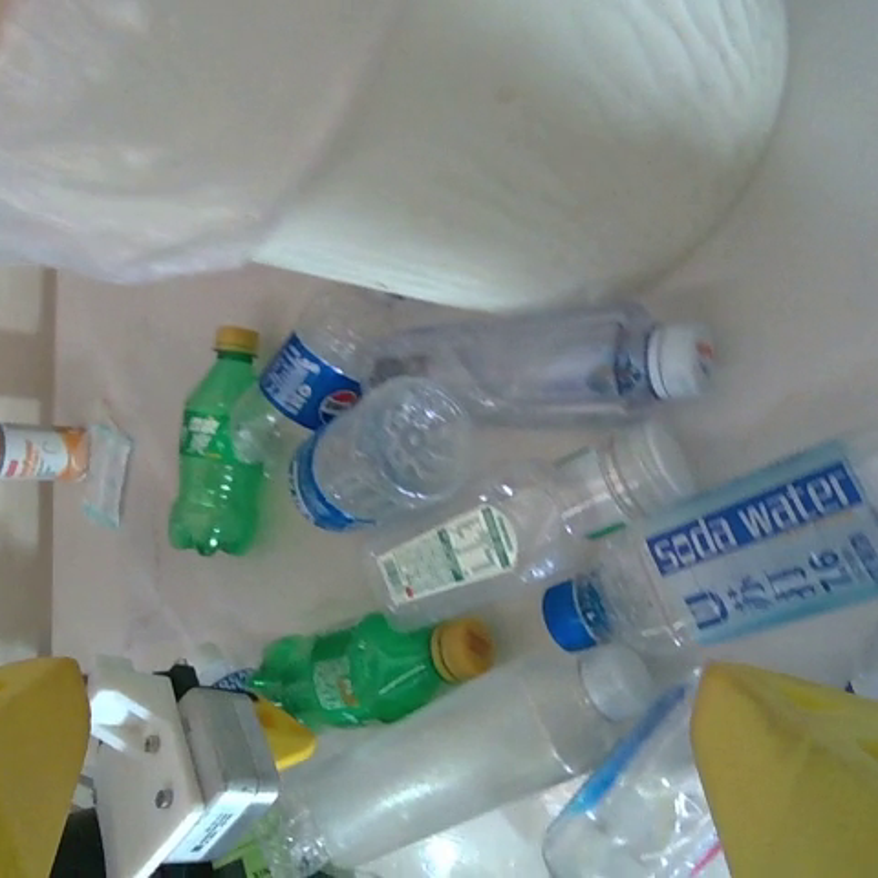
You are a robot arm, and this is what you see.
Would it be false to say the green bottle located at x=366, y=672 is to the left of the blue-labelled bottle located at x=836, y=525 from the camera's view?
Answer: No.
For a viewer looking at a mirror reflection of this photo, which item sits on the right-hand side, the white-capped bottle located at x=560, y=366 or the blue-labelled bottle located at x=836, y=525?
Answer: The white-capped bottle.
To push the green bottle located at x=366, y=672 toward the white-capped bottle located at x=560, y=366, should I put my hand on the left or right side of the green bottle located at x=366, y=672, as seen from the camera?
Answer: Left.
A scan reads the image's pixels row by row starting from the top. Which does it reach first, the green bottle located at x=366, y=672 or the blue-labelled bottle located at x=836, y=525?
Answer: The blue-labelled bottle.
